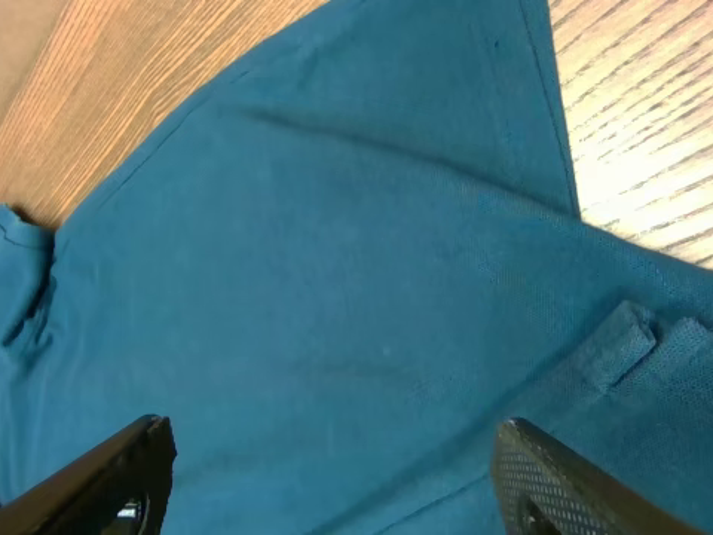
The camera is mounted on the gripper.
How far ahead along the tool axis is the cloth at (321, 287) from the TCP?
16.4 centimeters
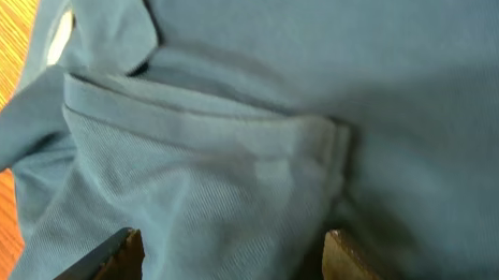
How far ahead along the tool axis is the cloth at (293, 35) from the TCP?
10.8 centimeters
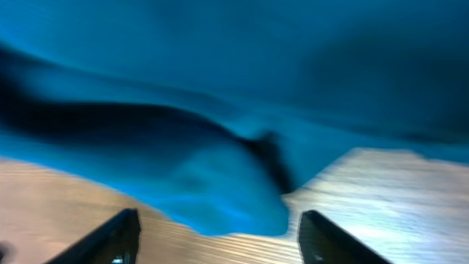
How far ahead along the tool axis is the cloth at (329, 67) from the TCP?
9.6 centimeters
